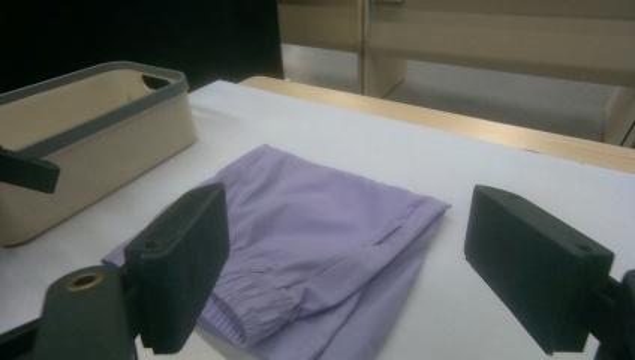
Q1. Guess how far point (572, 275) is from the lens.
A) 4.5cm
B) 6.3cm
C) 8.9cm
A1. B

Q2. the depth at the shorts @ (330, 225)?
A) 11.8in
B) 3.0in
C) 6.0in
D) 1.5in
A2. A

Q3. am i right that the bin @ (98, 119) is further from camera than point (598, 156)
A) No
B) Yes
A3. A

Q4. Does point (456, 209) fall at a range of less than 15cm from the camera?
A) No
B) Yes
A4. A

